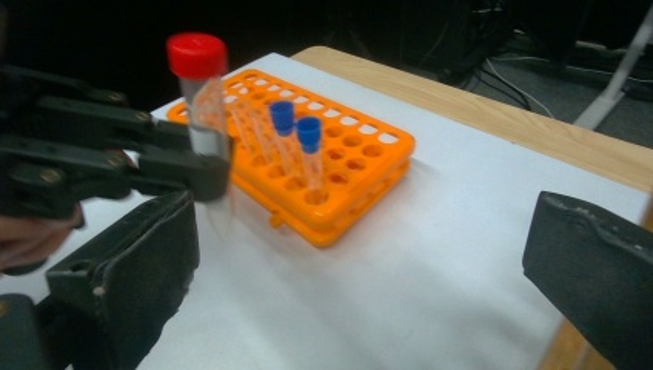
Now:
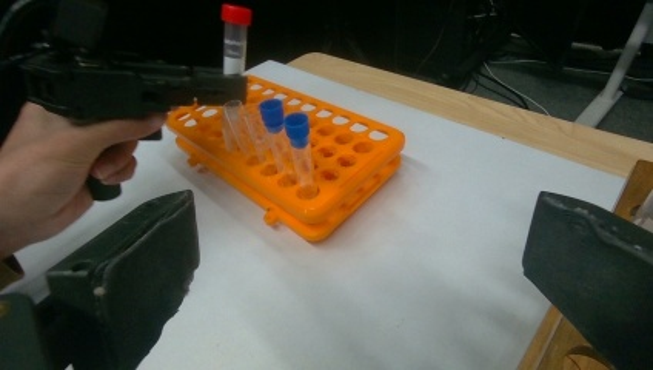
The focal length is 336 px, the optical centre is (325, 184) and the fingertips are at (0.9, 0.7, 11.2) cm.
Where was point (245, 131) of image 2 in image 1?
[251, 129]
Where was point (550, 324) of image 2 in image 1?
[565, 342]
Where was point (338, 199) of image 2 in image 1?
[347, 204]
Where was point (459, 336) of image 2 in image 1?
[469, 351]
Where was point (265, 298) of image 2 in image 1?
[271, 304]
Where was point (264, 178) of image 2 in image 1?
[270, 179]
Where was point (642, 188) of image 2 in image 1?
out of view
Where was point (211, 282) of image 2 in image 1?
[215, 286]
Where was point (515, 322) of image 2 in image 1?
[525, 337]
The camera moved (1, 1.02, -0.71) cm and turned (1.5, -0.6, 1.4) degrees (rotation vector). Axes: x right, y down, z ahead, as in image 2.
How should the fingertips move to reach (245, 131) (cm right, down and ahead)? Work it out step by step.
In image 1: (251, 129)
Lens distortion: small
Corrected for the turn = (251, 129) rotated by (-1.5, 0.6, -1.4) degrees = (254, 140)
Parallax in x = 254 − 245 = 9 px, too small to triangulate
Depth by eye ≈ 28.8 cm
Right of the camera = (x − centre x) × depth / focal length = (245 − 325) × 28.8 / 336 = -6.9 cm
Down from the camera = (y − centre y) × depth / focal length = (131 − 184) × 28.8 / 336 = -4.5 cm
From the fingertips = (right, down, depth) − fingertips = (-6.9, -4.5, 28.8) − (0.9, 0.7, 11.2) = (-7.8, -5.2, 17.6) cm
Between the fingers? no
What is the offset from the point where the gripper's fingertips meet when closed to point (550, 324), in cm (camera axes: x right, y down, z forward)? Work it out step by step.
In image 1: (565, 342)
Lens distortion: small
Corrected for the turn = (565, 342) rotated by (-1.5, 0.6, -1.4) degrees = (577, 348)
Parallax in x = 577 − 550 = 27 px
Pixels from centre = 577 − 325 = 252 px
Depth = (focal length × move right − pixels from centre × move ahead) / parallax = (336 × 1 − 252 × (-0.71)) / 27 = (336 − (-178.92)) / 27 = 514.92 / 27 = 19.1 cm
Right of the camera ≈ 12.9 cm
Down from the camera ≈ 8.1 cm
From the fingertips = (right, down, depth) − fingertips = (12.9, 8.1, 19.1) − (0.9, 0.7, 11.2) = (12.0, 7.4, 7.9) cm
Between the fingers? no
